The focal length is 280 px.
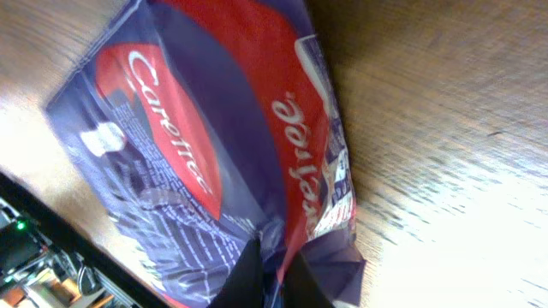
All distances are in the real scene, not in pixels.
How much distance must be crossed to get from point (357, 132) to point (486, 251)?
0.066 meters

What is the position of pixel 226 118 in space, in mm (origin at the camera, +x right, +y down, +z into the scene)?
(-14, -10, 84)

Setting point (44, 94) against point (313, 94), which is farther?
point (44, 94)

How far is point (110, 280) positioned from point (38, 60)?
32.3 cm

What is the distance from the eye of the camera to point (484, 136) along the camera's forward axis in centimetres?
8.7

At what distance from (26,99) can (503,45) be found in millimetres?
358

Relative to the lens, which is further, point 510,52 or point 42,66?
point 42,66

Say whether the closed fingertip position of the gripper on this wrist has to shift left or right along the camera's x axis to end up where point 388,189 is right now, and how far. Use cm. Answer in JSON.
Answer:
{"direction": "right", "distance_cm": 4.8}

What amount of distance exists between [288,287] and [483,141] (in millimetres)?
76

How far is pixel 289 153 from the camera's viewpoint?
0.287ft

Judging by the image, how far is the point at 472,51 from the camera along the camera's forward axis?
0.258 ft

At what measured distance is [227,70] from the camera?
3.27 inches

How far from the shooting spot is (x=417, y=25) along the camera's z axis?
8.2 cm

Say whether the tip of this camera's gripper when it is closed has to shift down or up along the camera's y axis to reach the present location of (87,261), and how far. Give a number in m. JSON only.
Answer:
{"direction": "down", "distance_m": 0.129}

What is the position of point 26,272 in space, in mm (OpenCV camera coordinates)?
(-397, 194, 447)

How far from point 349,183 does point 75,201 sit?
36.0cm

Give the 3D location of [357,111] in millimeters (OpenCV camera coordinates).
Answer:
(32, -16, 104)

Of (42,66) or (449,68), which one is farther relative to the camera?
(42,66)

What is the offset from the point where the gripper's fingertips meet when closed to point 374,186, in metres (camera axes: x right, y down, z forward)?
(0.043, -0.021, 0.021)

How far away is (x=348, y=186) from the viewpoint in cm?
11.4

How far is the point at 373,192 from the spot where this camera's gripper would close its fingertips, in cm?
5.2

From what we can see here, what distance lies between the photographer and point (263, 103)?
0.085 meters

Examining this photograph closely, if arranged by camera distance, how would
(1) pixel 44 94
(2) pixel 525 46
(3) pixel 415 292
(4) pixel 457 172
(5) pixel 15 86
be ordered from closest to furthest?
(2) pixel 525 46, (4) pixel 457 172, (3) pixel 415 292, (1) pixel 44 94, (5) pixel 15 86

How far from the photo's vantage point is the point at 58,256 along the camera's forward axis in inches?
17.38

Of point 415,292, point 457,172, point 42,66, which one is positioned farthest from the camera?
point 42,66

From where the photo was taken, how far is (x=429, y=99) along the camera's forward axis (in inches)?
3.54
